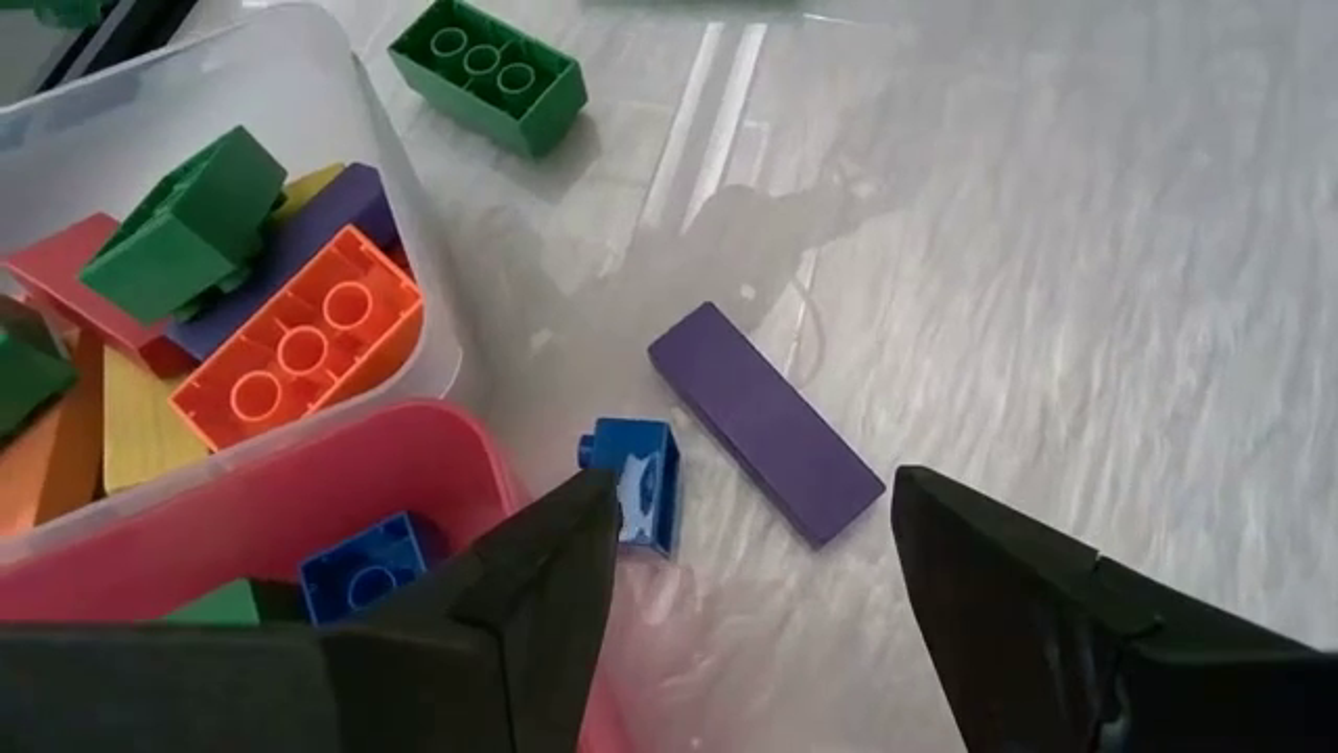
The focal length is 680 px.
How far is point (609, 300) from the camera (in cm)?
22.5
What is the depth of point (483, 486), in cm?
18.8
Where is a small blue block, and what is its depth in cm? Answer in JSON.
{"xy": [630, 448], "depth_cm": 17.5}
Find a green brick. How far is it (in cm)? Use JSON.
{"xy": [182, 247], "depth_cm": 16.7}
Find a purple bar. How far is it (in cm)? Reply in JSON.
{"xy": [816, 480], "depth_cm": 18.6}
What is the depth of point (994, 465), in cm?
19.7
